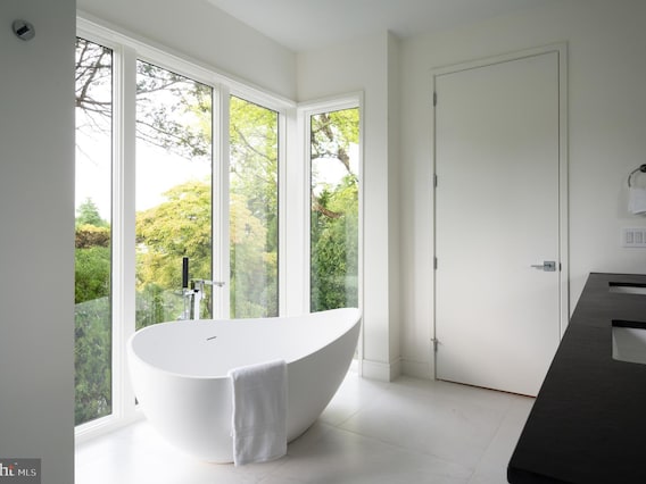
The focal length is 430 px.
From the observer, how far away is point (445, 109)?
10.9 feet

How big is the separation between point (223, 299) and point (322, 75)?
6.71 ft

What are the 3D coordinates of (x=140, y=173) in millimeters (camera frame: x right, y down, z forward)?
(-1125, -425, 2691)

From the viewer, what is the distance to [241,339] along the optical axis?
9.60ft

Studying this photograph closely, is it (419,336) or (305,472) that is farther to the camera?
(419,336)

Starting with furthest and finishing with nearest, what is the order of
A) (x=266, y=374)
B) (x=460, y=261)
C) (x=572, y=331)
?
(x=460, y=261)
(x=266, y=374)
(x=572, y=331)

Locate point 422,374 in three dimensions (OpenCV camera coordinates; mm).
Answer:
(796, 1058, 3466)

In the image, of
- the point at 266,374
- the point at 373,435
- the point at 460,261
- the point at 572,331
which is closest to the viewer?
the point at 572,331

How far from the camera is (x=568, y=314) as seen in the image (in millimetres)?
2905

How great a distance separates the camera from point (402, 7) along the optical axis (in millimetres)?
3001

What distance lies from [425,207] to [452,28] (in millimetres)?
1359

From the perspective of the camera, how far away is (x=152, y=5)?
264 cm

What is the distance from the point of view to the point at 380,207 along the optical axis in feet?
11.2

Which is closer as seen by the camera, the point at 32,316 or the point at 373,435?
the point at 32,316

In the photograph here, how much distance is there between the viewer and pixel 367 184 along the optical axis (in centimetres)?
347

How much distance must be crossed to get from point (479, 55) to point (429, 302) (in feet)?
6.22

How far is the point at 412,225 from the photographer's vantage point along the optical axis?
350 cm

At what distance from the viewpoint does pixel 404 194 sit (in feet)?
11.6

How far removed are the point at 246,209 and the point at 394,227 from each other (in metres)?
1.19

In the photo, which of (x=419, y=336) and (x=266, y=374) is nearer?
(x=266, y=374)

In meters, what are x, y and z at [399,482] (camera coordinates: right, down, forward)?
(0.36, 1.13, 2.04)

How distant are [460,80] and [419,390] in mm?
2341

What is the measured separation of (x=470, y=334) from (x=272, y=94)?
245 centimetres
